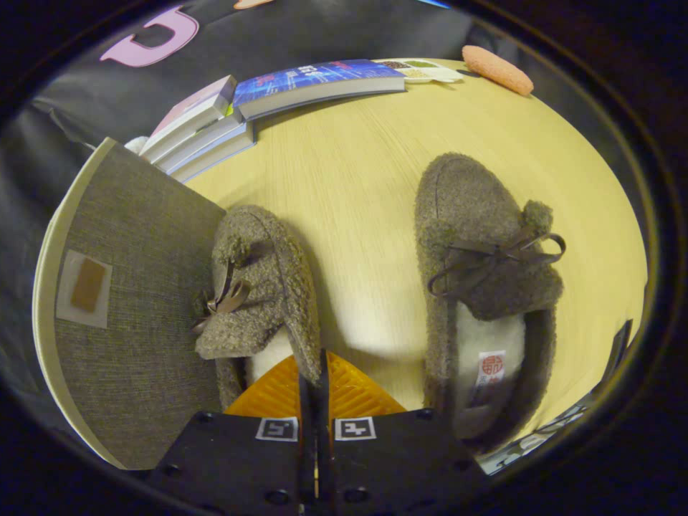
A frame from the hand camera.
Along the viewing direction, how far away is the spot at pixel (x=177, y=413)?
~8.8 cm.
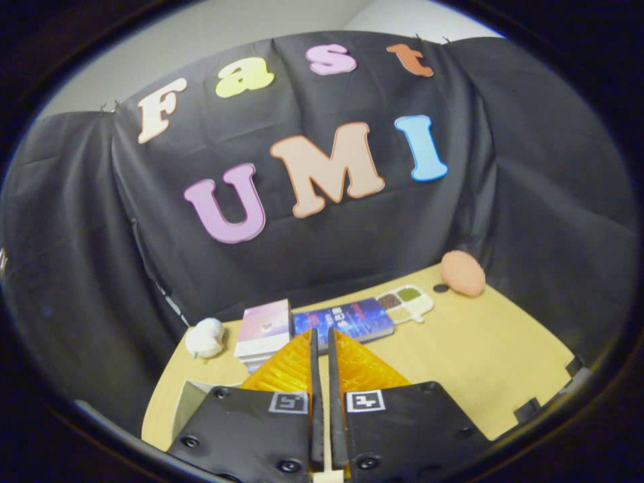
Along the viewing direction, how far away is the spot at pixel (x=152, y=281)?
~77.2 cm.
